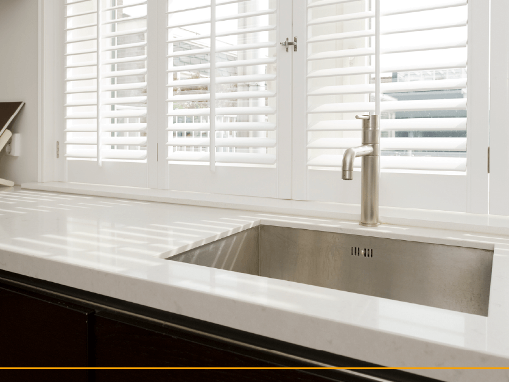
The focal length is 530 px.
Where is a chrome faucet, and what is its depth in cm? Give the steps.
Location: (366, 169)
Opposite edges: (365, 116), (368, 225)
Size in pixels = sqrt((368 - 365)^2 + (225 - 116)^2) = 109 px
Actual size ≈ 20.1 cm
Distance from the camera = focal length * actual size / size in pixels = 530 * 20.1 / 109 = 97.7 cm
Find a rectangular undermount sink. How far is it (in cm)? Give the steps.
Location: (356, 264)
Opposite edges: (170, 257), (487, 281)
Size in pixels = sqrt((487 - 170)^2 + (281 - 257)^2) = 318 px
Actual size ≈ 56.6 cm
Distance from the camera = focal length * actual size / size in pixels = 530 * 56.6 / 318 = 94.3 cm
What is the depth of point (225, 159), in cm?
123.6
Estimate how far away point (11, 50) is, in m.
1.544
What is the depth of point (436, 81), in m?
1.011
